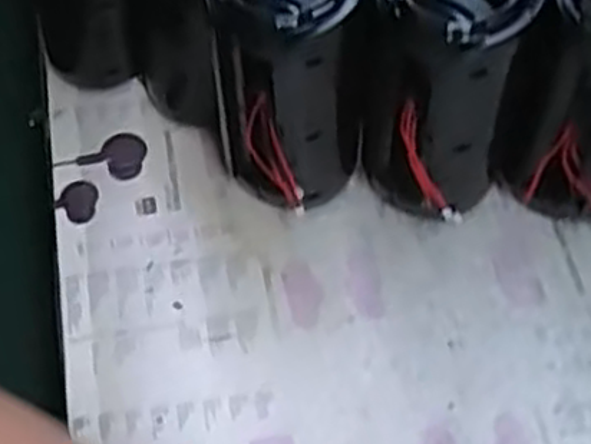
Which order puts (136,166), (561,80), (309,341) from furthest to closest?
(136,166) > (309,341) > (561,80)

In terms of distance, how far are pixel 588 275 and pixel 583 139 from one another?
0.251 feet

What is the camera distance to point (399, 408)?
428mm

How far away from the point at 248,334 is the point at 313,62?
135 mm

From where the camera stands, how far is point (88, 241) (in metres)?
0.476

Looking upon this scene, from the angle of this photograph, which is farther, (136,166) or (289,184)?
(136,166)

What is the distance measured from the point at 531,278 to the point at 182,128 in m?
0.190

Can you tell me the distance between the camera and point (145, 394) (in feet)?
1.402

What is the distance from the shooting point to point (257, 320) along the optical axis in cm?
45.1

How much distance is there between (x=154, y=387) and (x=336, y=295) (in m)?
0.096

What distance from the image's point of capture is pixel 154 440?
416mm

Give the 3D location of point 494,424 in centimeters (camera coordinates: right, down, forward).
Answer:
(8.5, 8.7, 42.5)

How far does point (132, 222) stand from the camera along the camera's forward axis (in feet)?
1.572

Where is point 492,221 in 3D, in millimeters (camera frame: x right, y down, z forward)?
(95, 0, 484)

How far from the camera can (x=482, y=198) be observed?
19.19 inches

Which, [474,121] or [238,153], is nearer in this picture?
[474,121]

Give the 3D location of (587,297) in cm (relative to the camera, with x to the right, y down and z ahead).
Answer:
(13.5, 3.5, 46.7)

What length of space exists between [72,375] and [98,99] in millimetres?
168

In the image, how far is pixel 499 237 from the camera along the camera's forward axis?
1.577 ft

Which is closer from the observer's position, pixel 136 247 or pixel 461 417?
pixel 461 417

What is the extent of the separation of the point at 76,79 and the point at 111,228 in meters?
0.100

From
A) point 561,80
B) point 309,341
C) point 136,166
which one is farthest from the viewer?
point 136,166

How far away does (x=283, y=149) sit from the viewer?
437 millimetres
